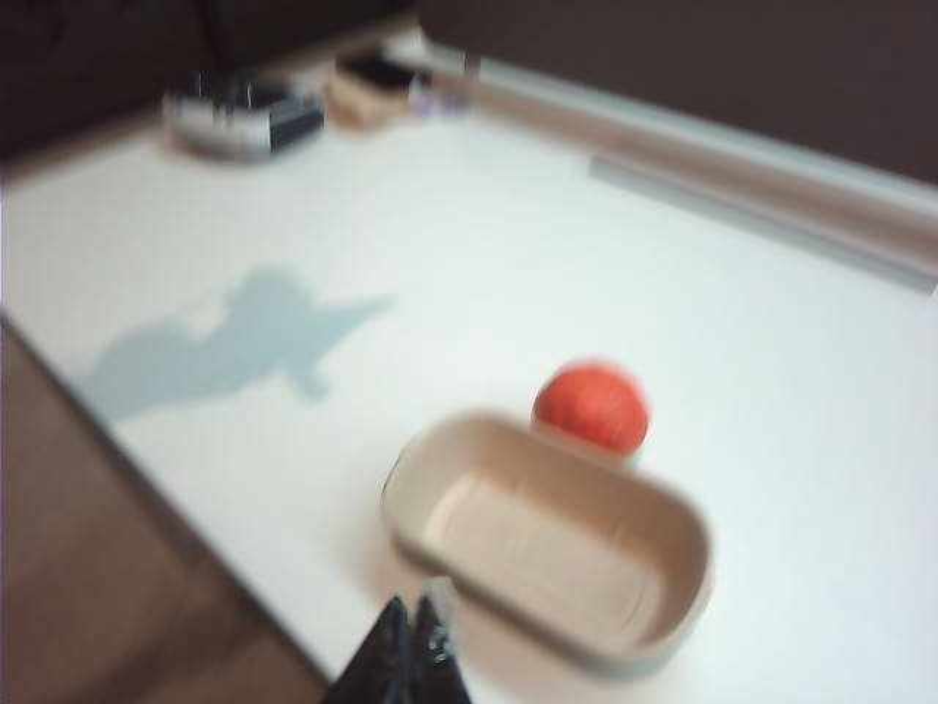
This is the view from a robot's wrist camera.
Is the statement that the lunchbox seen at <550, 544> outsizes the orange seen at <589, 407> in real life untrue? no
If the lunchbox seen at <550, 544> and the orange seen at <589, 407> were moved into a crowded drawer, which would need the larger clear patch, the lunchbox seen at <550, 544> or the orange seen at <589, 407>? the lunchbox
